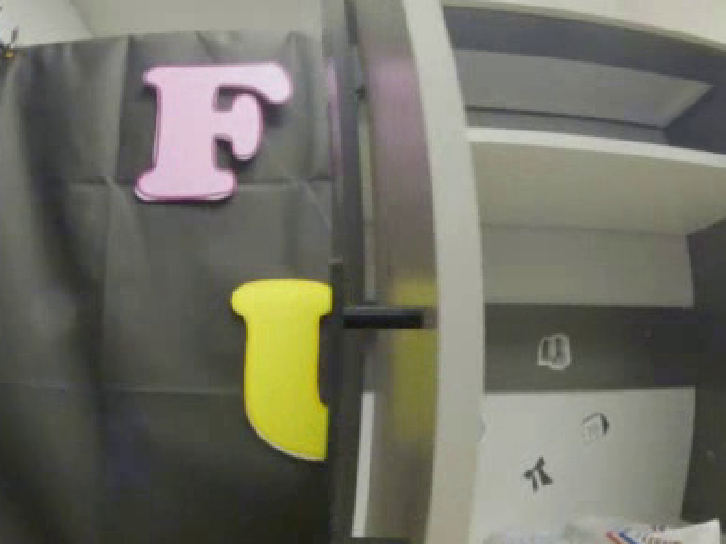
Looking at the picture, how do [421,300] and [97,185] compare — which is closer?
[421,300]

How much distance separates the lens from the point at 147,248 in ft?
3.871

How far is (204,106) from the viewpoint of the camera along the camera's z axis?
131.8cm

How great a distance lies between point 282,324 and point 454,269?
3.098ft

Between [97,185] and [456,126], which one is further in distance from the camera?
[97,185]

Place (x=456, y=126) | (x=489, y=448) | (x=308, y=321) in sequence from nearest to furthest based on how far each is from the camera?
(x=456, y=126), (x=489, y=448), (x=308, y=321)

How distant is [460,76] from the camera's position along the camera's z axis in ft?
2.524

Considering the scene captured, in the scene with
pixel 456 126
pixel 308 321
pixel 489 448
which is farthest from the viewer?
pixel 308 321

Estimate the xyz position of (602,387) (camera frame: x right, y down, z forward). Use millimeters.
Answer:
(374, 182, 836)

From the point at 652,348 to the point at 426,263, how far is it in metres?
0.758

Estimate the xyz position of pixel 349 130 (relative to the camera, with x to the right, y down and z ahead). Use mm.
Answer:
(-7, -148, 540)

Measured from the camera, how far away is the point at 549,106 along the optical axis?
0.850 meters

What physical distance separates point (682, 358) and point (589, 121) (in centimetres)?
43.2

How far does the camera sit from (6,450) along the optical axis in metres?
0.976

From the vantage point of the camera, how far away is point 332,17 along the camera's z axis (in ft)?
1.891

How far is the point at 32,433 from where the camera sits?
1.001 metres

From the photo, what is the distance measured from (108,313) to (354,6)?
0.872m

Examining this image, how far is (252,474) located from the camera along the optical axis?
104.6cm

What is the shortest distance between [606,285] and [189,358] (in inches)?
30.63

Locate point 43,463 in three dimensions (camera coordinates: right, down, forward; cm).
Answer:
(-61.3, 43.6, 98.7)

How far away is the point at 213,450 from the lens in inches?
41.50

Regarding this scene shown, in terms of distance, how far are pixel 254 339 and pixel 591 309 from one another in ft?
2.061

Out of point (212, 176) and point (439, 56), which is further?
point (212, 176)
